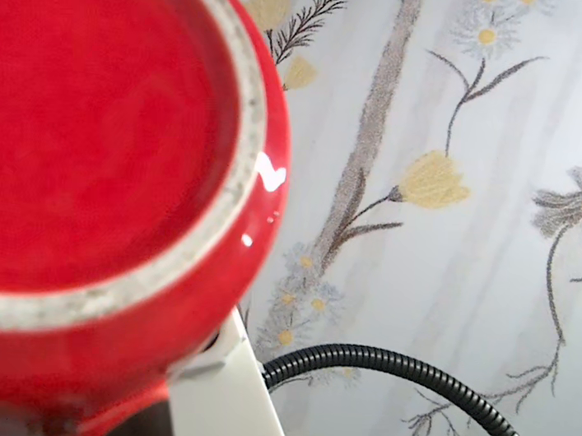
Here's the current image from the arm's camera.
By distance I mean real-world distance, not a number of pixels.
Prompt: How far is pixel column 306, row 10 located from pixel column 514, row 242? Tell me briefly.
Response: Best guess: 15.9 in.

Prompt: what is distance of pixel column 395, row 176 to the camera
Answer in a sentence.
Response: I'd estimate 31.0 in.

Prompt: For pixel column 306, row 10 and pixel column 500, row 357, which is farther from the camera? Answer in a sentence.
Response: Pixel column 306, row 10 is the more distant one.

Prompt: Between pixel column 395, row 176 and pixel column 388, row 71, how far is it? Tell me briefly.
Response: Around 5.4 in, point to point.

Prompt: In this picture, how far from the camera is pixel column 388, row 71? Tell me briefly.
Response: Depth: 31.9 in.

